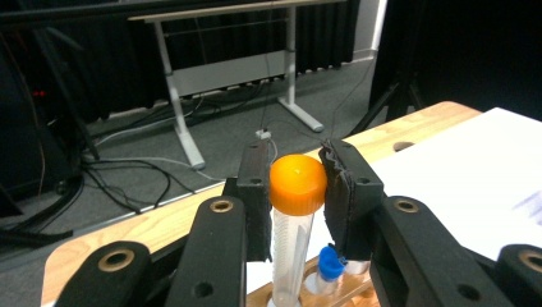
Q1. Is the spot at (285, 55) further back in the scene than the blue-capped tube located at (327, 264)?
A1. Yes

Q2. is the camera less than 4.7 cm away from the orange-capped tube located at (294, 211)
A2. No

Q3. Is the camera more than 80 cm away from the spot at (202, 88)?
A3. Yes

